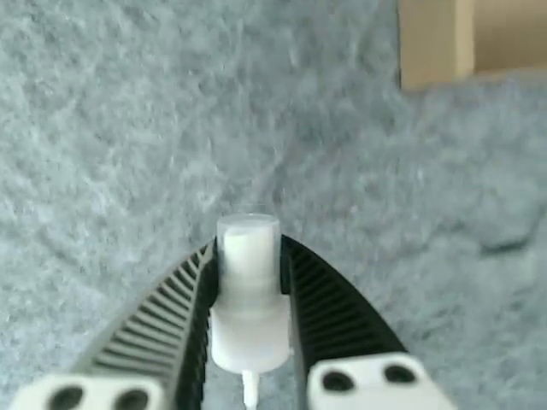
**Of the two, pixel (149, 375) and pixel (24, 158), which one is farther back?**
pixel (24, 158)

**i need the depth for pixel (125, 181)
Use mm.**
173

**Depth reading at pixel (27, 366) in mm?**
191

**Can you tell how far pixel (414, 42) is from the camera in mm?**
149

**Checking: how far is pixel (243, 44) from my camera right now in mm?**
161

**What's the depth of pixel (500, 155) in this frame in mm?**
171

